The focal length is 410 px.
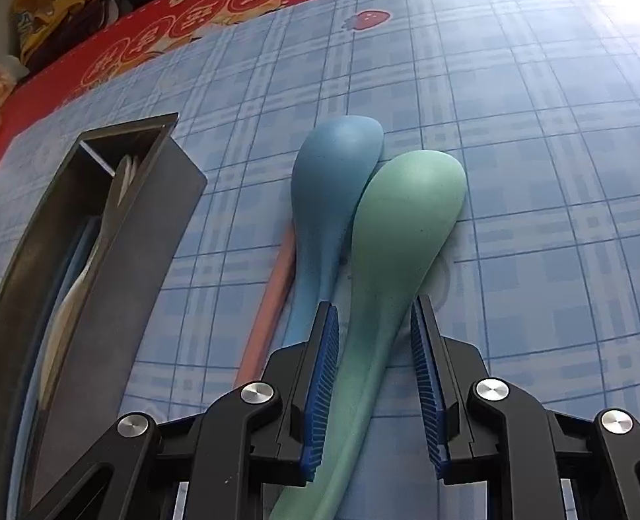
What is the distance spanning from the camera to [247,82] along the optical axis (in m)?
0.235

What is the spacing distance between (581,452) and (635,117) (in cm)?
14.3

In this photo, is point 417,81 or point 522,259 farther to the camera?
point 417,81

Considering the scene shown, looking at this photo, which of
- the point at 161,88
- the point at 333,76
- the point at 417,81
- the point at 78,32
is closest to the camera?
the point at 417,81

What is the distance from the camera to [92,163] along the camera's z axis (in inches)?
8.47

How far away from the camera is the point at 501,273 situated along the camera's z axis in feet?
0.408

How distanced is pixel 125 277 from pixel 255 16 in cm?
24.2

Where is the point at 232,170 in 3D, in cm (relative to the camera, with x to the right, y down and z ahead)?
(-4.5, -4.4, 19.8)

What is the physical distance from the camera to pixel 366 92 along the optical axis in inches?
7.46

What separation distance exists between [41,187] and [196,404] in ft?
0.904

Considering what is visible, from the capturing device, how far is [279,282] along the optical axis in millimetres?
154

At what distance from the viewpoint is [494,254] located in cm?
12.8

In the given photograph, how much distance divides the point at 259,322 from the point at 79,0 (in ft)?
3.010

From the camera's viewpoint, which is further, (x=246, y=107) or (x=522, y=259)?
(x=246, y=107)

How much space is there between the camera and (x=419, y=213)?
126 mm

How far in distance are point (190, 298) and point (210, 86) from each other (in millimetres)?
155

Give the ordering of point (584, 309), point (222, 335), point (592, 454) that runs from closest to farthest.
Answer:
point (592, 454), point (584, 309), point (222, 335)

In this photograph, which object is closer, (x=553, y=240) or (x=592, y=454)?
(x=592, y=454)

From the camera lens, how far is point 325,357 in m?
0.098

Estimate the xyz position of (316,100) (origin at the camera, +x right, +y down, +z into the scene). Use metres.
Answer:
(-0.003, -0.082, 0.200)

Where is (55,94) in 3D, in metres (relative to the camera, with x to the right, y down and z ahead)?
(-0.363, -0.205, 0.429)

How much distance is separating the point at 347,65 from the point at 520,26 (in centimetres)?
9.9

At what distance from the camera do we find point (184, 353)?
158 mm
